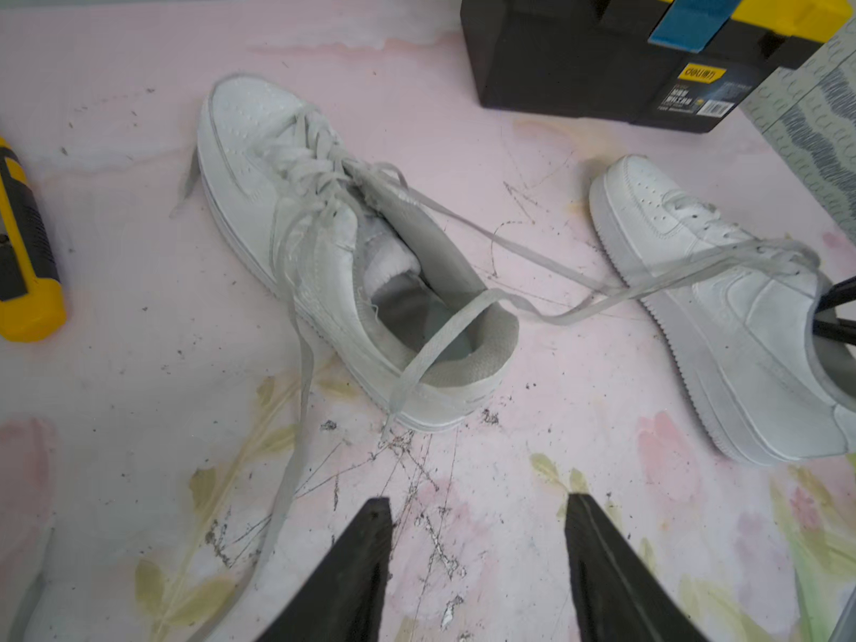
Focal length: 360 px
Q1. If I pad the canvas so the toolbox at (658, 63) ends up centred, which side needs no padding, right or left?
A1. Left.

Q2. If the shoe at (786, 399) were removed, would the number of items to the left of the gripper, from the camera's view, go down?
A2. No.

